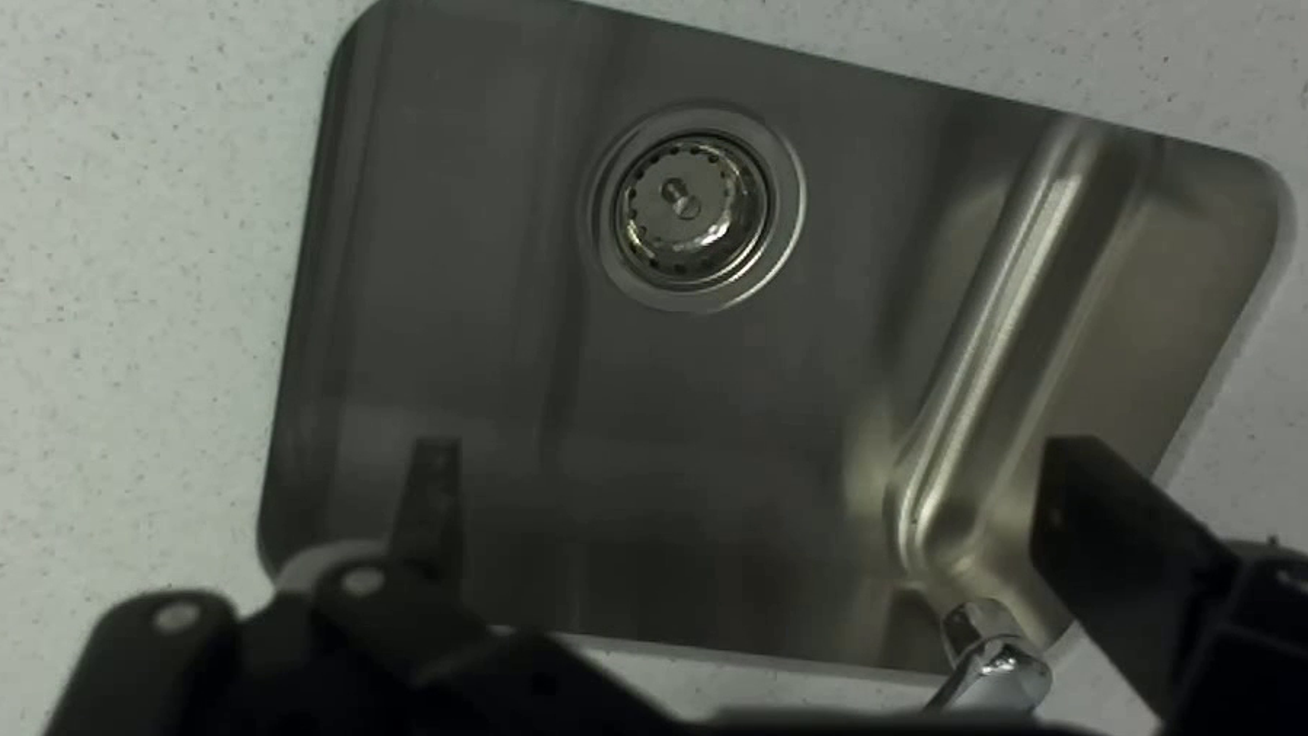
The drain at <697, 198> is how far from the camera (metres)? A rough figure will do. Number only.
0.57
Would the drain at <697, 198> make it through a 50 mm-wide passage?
No.
